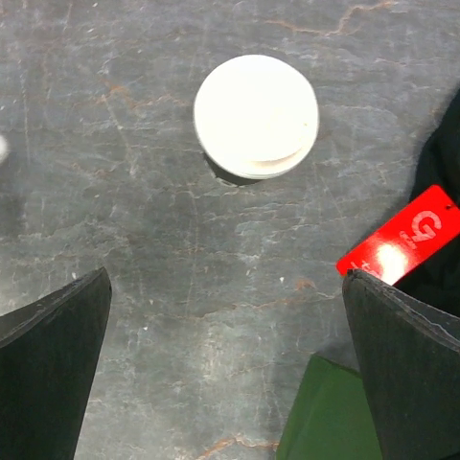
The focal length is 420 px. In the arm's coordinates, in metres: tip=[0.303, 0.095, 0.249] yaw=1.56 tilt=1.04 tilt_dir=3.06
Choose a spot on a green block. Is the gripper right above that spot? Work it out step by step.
Green block: pixel (325, 413)
Spot straight below the gripper: (194, 287)
Offset right in the image ≈ 0.097 m
Offset up in the image ≈ -0.095 m
Image right, in the arm's axes = (cos(yaw), sin(yaw)) = (cos(1.56), sin(1.56)) = (0.011, 1.000)
Image up, in the arm's axes = (-sin(yaw), cos(yaw)) = (-1.000, 0.011)
Move = offset right × image right + offset up × image up = 0.097 × (0.011, 1.000) + (-0.095) × (-1.000, 0.011) = (0.096, 0.096) m
Target = tip + move = (0.303, 0.095) + (0.096, 0.096) = (0.399, 0.191) m
Length of the move = √(0.096² + 0.096²) = 0.136 m
Lined up (within 0.02 m)? 0.136 ≥ 0.02, so no
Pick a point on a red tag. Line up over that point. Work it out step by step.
Red tag: pixel (405, 235)
Spot straight below the gripper: (194, 287)
Offset right in the image ≈ 0.198 m
Offset up in the image ≈ 0.050 m
Image right, in the arm's axes = (cos(yaw), sin(yaw)) = (cos(1.56), sin(1.56)) = (0.011, 1.000)
Image up, in the arm's axes = (-sin(yaw), cos(yaw)) = (-1.000, 0.011)
Move = offset right × image right + offset up × image up = 0.198 × (0.011, 1.000) + 0.050 × (-1.000, 0.011) = (-0.048, 0.199) m
Target = tip + move = (0.303, 0.095) + (-0.048, 0.199) = (0.255, 0.294) m
Length of the move = √((-0.048)² + 0.199²) = 0.205 m
Lined up before moving (within 0.02 m)? 0.205 ≥ 0.02, so no
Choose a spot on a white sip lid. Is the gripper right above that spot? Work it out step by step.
White sip lid: pixel (255, 115)
Spot straight below the gripper: (194, 287)
Offset right in the image ≈ 0.035 m
Offset up in the image ≈ 0.116 m
Image right, in the arm's axes = (cos(yaw), sin(yaw)) = (cos(1.56), sin(1.56)) = (0.011, 1.000)
Image up, in the arm's axes = (-sin(yaw), cos(yaw)) = (-1.000, 0.011)
Move = offset right × image right + offset up × image up = 0.035 × (0.011, 1.000) + 0.116 × (-1.000, 0.011) = (-0.116, 0.036) m
Target = tip + move = (0.303, 0.095) + (-0.116, 0.036) = (0.187, 0.131) m
Length of the move = √((-0.116)² + 0.036²) = 0.121 m
Lined up (within 0.02 m)? 0.121 ≥ 0.02, so no
